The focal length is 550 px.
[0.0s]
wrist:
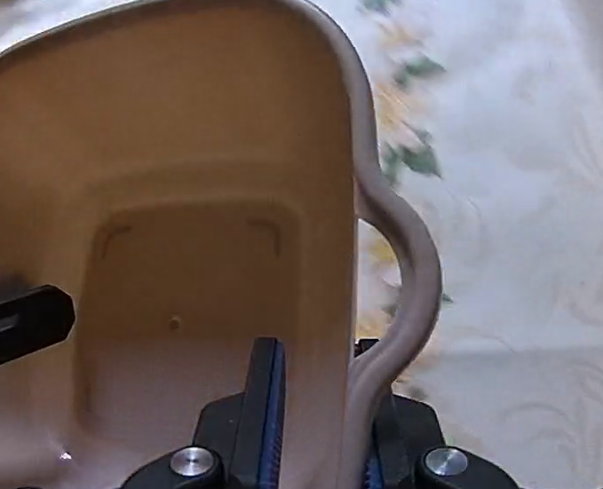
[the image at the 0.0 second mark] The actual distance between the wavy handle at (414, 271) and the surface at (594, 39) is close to 17.7 centimetres.
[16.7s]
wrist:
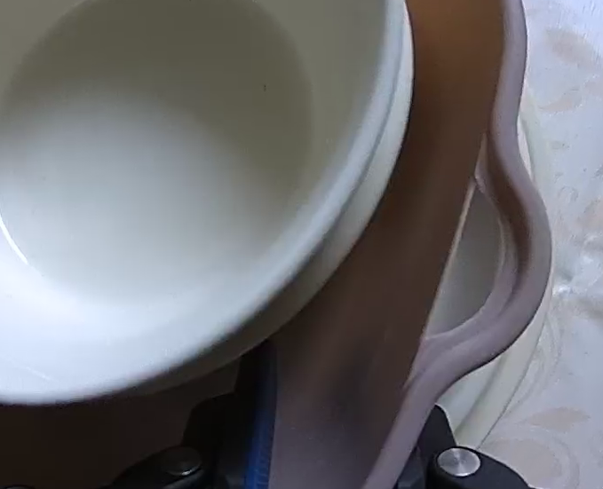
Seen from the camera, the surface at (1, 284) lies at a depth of 10.5 centimetres.
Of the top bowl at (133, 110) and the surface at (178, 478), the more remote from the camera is the top bowl at (133, 110).
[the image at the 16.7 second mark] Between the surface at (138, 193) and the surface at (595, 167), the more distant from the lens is the surface at (595, 167).
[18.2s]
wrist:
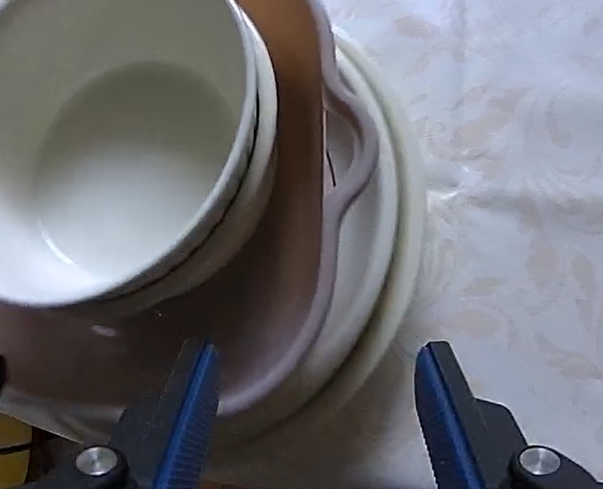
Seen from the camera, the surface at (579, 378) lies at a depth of 19.1 centimetres.
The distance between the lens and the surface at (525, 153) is 21.3 centimetres.
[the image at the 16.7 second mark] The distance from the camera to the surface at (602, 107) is 15.7 centimetres.
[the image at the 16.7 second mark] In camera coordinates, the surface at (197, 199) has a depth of 11.4 centimetres.
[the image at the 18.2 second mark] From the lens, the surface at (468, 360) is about 20.3 centimetres away.
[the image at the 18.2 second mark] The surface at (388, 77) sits 23.2 centimetres from the camera.
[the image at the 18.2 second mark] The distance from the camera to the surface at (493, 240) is 20.9 centimetres.
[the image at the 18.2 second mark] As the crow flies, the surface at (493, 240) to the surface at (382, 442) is 9.2 centimetres.
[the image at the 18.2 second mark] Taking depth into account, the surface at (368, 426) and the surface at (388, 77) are 14.9 centimetres apart.
